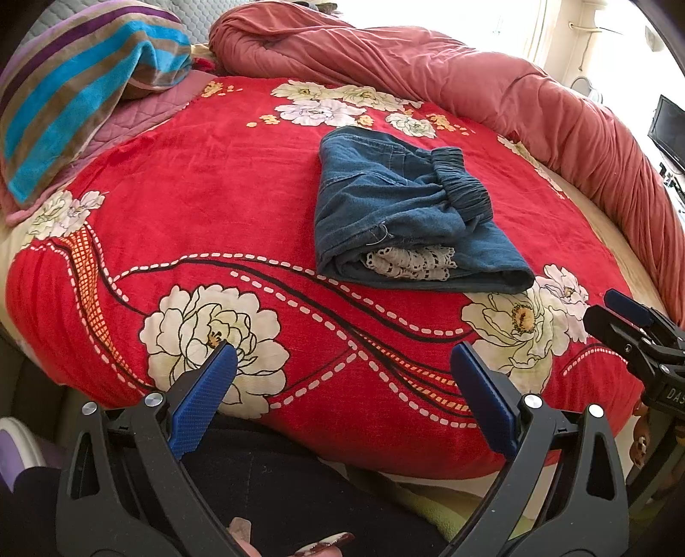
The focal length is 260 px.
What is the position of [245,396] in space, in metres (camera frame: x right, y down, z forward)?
(-0.053, 0.067, 0.128)

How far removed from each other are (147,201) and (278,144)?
0.180 m

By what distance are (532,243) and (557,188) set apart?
0.321 meters

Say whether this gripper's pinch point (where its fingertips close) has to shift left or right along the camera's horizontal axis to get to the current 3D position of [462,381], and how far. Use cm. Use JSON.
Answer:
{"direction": "right", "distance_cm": 4.9}

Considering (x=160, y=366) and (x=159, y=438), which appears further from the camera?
(x=160, y=366)

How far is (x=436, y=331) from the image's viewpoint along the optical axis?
166 mm

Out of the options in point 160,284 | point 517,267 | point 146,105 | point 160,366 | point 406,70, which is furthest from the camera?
point 406,70

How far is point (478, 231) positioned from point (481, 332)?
92mm

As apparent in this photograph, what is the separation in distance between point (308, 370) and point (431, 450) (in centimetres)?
9.1

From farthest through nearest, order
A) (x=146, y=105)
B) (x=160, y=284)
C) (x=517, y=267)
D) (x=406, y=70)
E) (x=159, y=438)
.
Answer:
(x=406, y=70) > (x=146, y=105) > (x=517, y=267) > (x=160, y=284) > (x=159, y=438)

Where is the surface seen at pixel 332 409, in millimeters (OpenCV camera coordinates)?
(-5, 75, 133)

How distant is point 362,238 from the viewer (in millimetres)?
148

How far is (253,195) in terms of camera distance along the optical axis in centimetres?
23.0

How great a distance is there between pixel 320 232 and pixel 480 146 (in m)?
0.491

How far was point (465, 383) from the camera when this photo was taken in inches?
3.57

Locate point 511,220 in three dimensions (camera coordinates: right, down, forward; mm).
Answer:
(221, -70, 287)

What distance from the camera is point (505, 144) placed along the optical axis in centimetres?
51.0

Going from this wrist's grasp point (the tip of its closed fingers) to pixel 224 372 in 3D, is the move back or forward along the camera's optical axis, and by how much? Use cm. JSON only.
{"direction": "back", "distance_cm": 3.5}

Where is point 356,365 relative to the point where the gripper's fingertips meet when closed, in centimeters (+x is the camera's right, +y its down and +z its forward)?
(0.9, 1.8, 1.5)

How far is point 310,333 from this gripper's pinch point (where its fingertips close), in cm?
2.8

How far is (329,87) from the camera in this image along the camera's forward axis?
20.89 inches

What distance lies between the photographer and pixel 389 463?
0.432 ft

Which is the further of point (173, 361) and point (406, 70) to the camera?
point (406, 70)

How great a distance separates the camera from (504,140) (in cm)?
52.6

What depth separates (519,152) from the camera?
514 millimetres

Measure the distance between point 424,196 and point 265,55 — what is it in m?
0.722

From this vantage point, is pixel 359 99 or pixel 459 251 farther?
pixel 359 99
